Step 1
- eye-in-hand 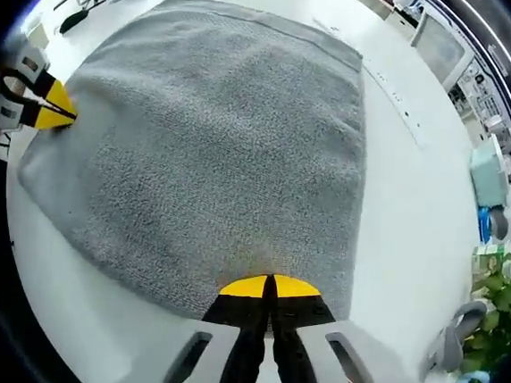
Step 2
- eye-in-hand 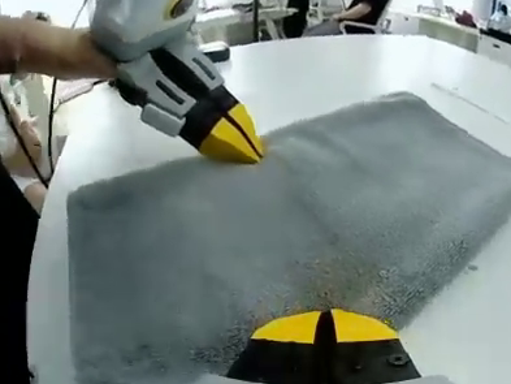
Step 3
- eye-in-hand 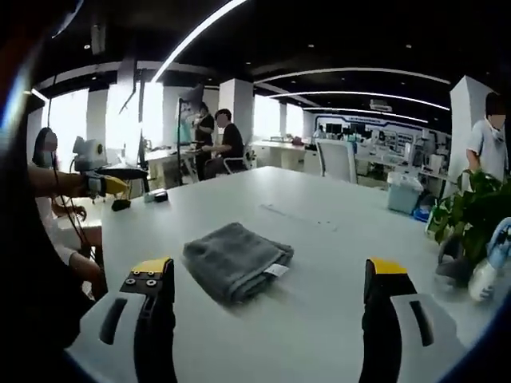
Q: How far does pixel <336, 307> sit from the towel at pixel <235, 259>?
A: Looks like 21.2cm.
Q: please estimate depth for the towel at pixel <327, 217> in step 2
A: Somewhere near 16.0cm.
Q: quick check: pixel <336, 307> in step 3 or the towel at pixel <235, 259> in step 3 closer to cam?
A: Pixel <336, 307> in step 3 is closest.
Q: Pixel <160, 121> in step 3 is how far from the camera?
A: Close to 368.9cm.
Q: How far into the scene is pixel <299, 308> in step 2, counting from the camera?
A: 12.1cm or so.
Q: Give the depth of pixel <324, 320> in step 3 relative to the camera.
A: Pixel <324, 320> in step 3 sits about 19.7cm away.
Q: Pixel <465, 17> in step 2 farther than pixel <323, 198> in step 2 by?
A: It's 207.2cm deeper.
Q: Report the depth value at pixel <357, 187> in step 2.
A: Depth: 17.4cm.
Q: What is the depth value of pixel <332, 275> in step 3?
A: The depth is 30.0cm.
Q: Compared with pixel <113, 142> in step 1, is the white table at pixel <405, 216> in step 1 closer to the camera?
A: no
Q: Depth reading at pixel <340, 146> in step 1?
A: Roughly 14.5cm.
